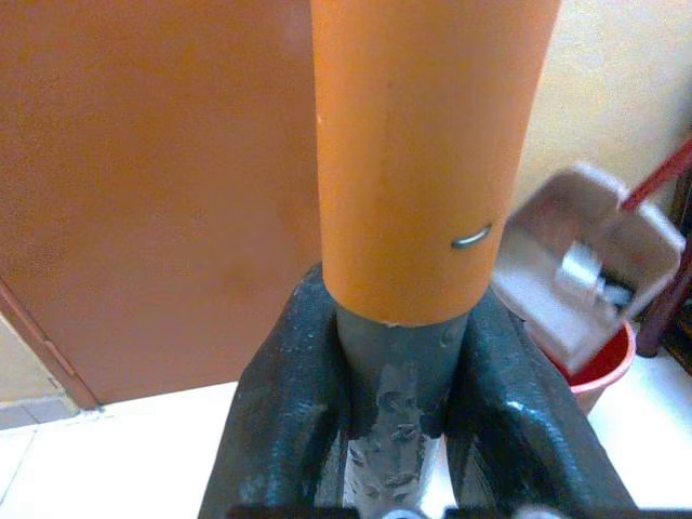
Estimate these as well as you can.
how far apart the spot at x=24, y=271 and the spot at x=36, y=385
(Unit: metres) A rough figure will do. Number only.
0.31
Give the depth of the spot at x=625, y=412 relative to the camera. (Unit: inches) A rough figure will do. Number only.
35
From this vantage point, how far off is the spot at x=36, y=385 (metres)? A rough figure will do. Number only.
0.94
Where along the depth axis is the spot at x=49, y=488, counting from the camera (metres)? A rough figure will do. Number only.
0.87
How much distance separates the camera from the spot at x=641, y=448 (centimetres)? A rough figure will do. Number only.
82
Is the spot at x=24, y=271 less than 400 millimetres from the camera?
No.
